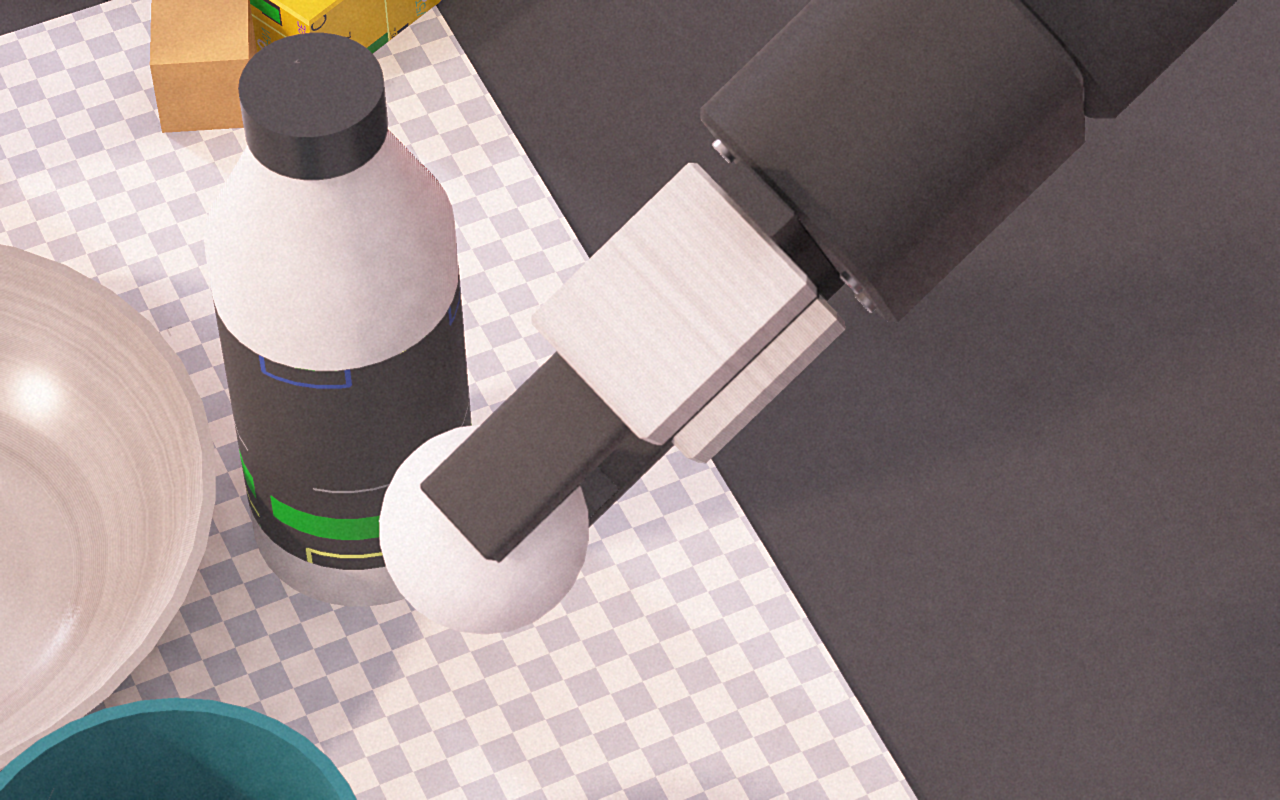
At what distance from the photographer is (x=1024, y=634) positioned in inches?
29.70

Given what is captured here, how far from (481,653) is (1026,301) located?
17.4 centimetres

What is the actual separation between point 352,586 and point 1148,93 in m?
0.265

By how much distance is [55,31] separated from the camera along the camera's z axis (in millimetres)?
880

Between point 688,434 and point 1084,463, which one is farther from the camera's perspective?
point 1084,463

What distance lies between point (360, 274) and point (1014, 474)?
0.191 meters

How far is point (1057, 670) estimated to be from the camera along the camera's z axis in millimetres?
748

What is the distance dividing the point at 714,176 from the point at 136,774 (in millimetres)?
259

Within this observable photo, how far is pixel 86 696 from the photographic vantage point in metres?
0.712

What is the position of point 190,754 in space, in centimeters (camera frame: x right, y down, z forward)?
(-9.3, 7.3, 66.1)

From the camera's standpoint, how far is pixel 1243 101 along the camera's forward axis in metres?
0.862

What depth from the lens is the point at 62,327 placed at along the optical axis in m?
0.779

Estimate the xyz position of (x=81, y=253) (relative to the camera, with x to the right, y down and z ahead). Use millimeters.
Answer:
(-145, -38, 829)

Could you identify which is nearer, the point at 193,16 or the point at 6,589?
the point at 6,589

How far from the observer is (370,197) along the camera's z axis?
0.670 metres

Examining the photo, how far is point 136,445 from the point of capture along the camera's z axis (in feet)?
2.510

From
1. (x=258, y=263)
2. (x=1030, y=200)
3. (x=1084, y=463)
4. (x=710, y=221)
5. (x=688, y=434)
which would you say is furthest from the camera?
(x=1030, y=200)
